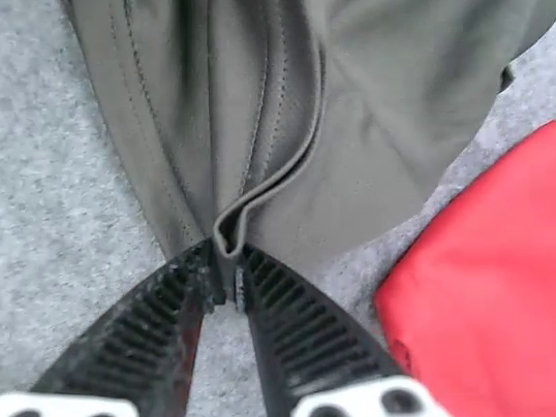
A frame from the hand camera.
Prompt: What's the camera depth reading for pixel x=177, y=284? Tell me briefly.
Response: The picture puts pixel x=177, y=284 at a depth of 113 mm.

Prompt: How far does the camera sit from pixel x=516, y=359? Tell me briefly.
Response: The distance from the camera to pixel x=516, y=359 is 249 mm.

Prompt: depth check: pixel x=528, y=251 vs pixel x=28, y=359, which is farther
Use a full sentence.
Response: Measured from the camera, the farther of pixel x=528, y=251 and pixel x=28, y=359 is pixel x=528, y=251.

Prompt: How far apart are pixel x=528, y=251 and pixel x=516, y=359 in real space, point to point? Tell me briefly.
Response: The Euclidean distance from pixel x=528, y=251 to pixel x=516, y=359 measures 56 mm.

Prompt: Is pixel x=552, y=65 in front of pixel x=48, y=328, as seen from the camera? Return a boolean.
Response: false

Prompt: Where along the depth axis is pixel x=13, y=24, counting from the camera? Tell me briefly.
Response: Pixel x=13, y=24 is at a depth of 142 mm.

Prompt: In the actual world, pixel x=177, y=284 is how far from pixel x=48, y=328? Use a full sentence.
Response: In the real scene, pixel x=177, y=284 and pixel x=48, y=328 are separated by 85 mm, point to point.

